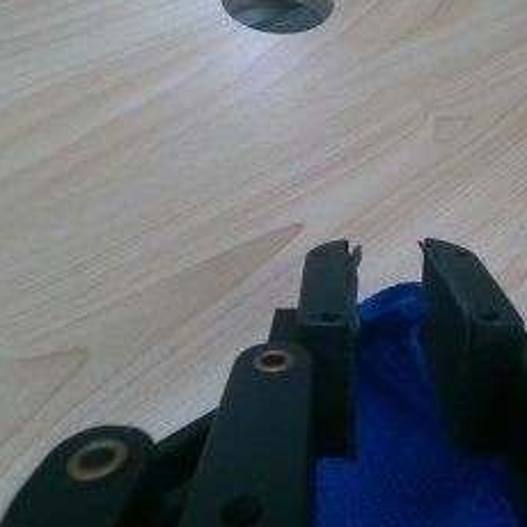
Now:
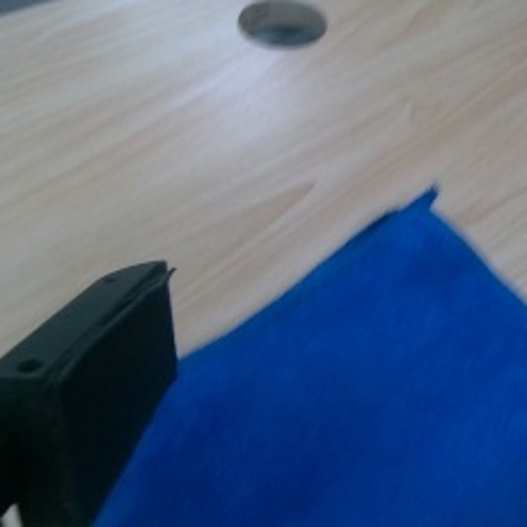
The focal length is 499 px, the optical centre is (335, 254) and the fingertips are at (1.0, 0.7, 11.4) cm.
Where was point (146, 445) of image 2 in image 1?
out of view
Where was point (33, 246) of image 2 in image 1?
out of view
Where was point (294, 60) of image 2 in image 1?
[289, 50]
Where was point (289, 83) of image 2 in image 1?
[281, 80]
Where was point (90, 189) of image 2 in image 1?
[3, 220]
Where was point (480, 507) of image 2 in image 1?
out of view
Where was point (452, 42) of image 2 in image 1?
[490, 33]
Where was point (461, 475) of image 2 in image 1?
out of view
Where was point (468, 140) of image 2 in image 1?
[508, 169]
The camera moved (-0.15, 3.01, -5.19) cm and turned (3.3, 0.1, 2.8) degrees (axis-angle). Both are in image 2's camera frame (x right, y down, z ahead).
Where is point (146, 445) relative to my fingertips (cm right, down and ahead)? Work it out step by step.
In image 1: out of view, so can't triangulate
Estimated depth ≈ 14.7 cm
Right of the camera = (x − centre x) × depth ÷ focal length = (146 − 335) × 14.7 ÷ 499 = -5.6 cm
Down from the camera = (y − centre y) × depth ÷ focal length = (445 − 254) × 14.7 ÷ 499 = 5.6 cm
From the fingertips = (right, down, depth) − fingertips = (-5.6, 5.6, 14.7) − (1.0, 0.7, 11.4) = (-6.6, 4.9, 3.3) cm
Would closing now pinch that exact spot? no
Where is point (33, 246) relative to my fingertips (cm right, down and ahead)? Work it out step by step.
In image 1: out of view, so can't triangulate
Estimated depth ≈ 18.5 cm
Right of the camera = (x − centre x) × depth ÷ focal length = (33 − 335) × 18.5 ÷ 499 = -11.2 cm
Down from the camera = (y − centre y) × depth ÷ focal length = (246 − 254) × 18.5 ÷ 499 = -0.3 cm
From the fingertips = (right, down, depth) − fingertips = (-11.2, -0.3, 18.5) − (1.0, 0.7, 11.4) = (-12.2, -1.0, 7.1) cm
Would closing now pinch that exact spot? no
